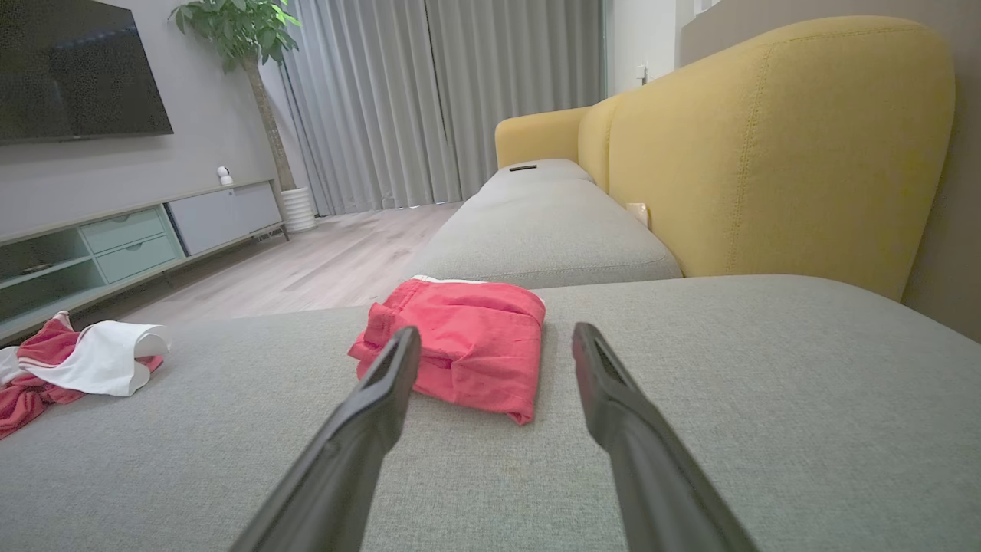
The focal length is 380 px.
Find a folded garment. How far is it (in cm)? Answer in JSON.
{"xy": [467, 342], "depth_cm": 27.8}
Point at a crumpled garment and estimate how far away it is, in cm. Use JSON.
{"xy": [77, 365], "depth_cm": 38.6}
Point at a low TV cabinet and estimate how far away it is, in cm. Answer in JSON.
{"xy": [138, 238], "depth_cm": 191.6}
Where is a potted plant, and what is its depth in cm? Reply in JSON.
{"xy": [246, 46], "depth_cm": 284.7}
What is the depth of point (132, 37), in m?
2.15
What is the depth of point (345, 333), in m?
0.44
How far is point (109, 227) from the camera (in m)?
1.78
